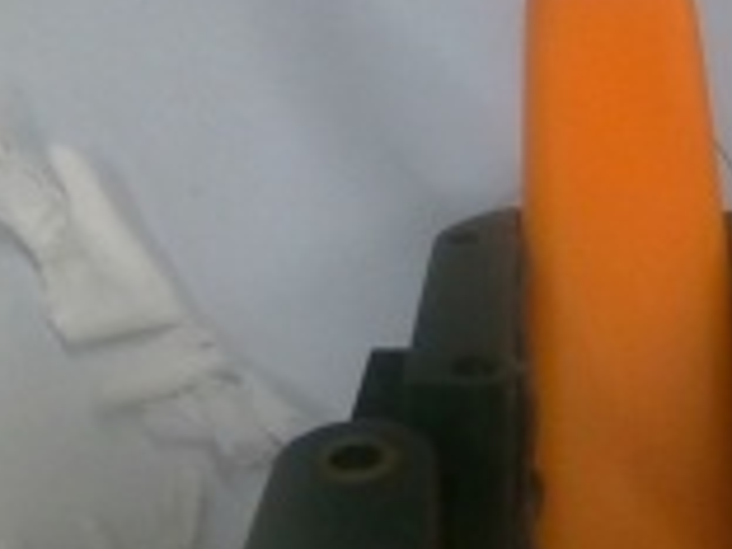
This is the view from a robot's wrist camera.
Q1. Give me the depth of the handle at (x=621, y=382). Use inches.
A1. 3.3 inches.

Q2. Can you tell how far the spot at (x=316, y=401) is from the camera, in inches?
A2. 6.8 inches.

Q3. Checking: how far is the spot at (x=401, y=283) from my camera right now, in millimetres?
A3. 185 millimetres.

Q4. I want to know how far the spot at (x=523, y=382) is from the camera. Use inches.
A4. 3.2 inches.

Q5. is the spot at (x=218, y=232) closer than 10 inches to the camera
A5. Yes.

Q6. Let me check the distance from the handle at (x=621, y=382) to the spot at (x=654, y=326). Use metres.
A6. 0.006 metres.

